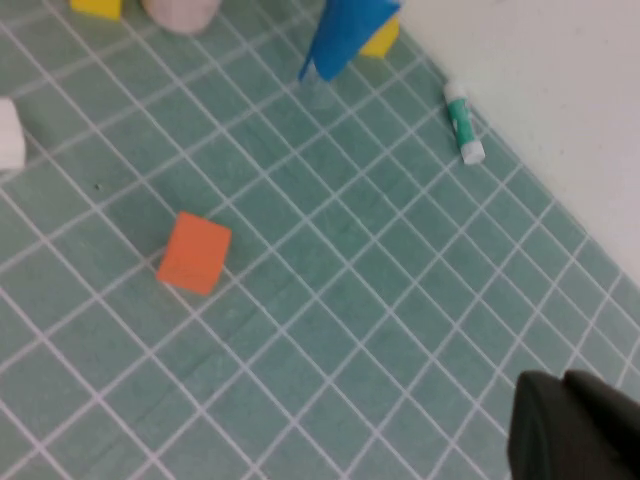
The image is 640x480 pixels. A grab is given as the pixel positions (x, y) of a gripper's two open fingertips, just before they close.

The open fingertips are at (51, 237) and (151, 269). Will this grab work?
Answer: No

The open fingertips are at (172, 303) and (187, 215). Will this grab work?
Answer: Yes

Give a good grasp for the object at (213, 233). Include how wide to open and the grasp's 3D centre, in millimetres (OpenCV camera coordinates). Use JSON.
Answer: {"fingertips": [[146, 244], [228, 275]], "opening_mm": 59, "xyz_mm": [-85, 9, 416]}

